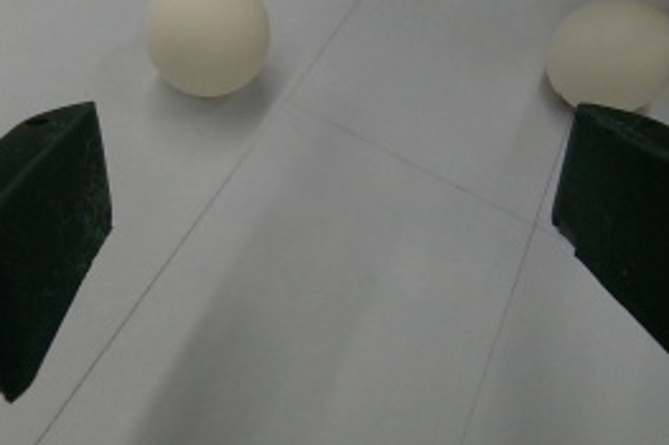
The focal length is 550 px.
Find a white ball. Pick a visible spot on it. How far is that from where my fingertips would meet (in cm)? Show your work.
Where the fingertips would meet: at (321, 156), depth: about 10.8 cm
White ball: at (209, 31), depth: about 16.1 cm
Ahead = object depth - fingertip depth = 16.1 - 10.8 = 5.3 cm
Right of the fingertips: about -3.0 cm
Down from the fingertips: about -3.9 cm
Distance = sqrt(ahead^2 + right^2 + down^2) = sqrt(5.3^2 + (-3.0)^2 + (-3.9)^2) = 7.2 cm
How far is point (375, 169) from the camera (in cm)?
18.1
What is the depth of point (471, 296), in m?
0.16
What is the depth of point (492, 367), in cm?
15.0
